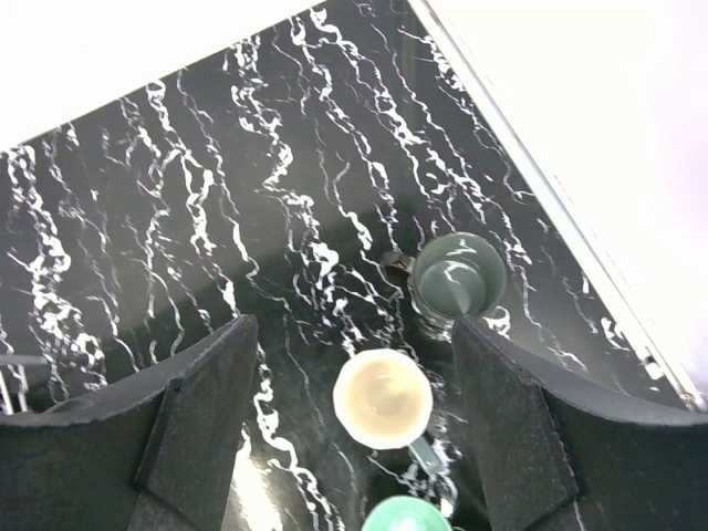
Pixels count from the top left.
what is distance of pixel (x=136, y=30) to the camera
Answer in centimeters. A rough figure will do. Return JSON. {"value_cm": 58}
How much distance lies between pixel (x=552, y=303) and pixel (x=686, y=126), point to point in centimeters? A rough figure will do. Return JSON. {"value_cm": 21}
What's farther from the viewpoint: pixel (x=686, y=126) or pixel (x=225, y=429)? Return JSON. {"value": "pixel (x=686, y=126)"}
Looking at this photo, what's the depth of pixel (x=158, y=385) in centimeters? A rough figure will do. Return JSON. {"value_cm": 9}
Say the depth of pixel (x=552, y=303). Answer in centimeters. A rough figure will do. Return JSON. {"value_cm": 49}
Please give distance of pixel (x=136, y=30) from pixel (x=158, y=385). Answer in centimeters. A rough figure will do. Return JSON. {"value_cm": 65}
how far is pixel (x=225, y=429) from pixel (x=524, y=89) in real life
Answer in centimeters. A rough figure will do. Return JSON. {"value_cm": 53}
